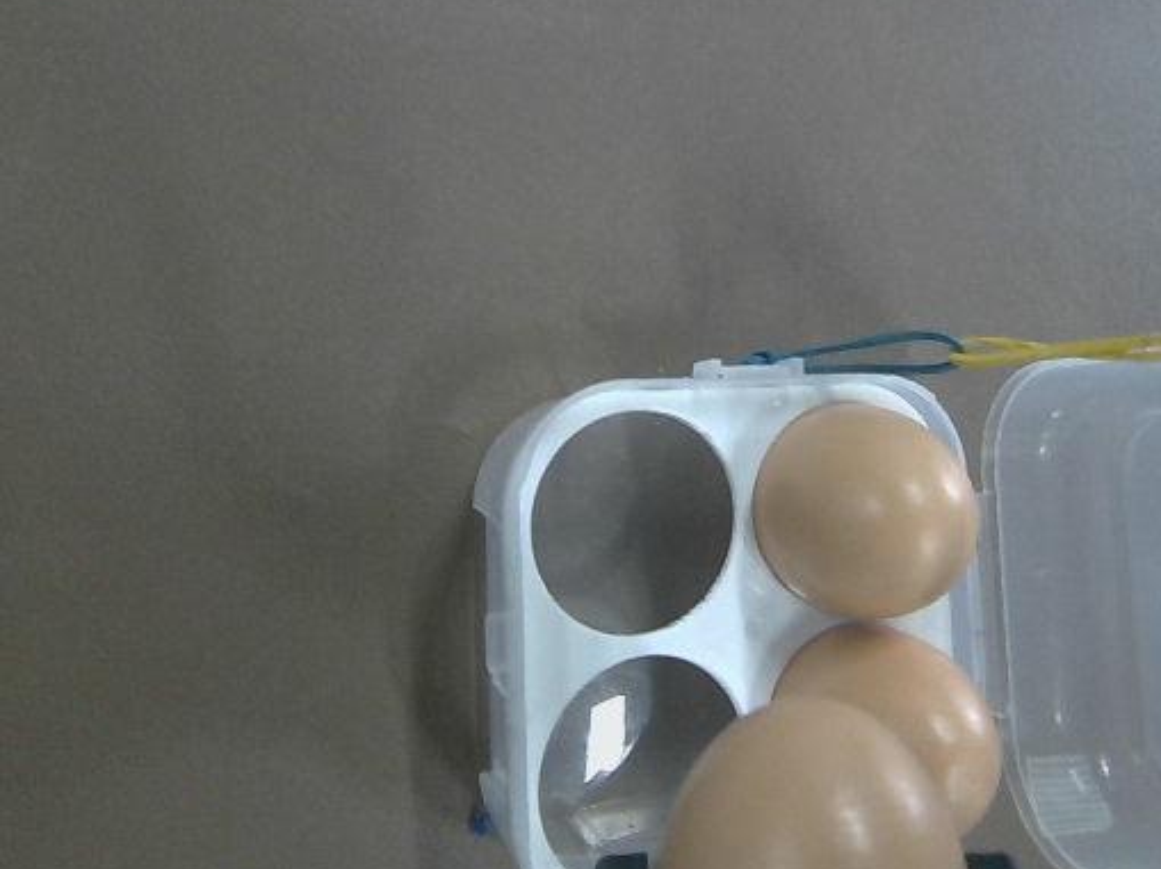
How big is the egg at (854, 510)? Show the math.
Actual size ≈ 4.4 cm
Opposite edges: (753, 510), (977, 510)
Size in the image = 977 - 753 = 224 px
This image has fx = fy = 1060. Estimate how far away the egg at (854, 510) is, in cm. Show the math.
Depth = focal length · actual size / size in the image = 1060 · 4.4 / 224 = 20.8 cm
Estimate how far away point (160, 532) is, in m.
0.195
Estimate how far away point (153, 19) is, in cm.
20.2
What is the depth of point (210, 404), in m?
0.201
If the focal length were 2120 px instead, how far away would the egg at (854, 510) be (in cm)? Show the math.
Depth = focal length · actual size / size in the image = 2120 · 4.4 / 224 = 41.6 cm
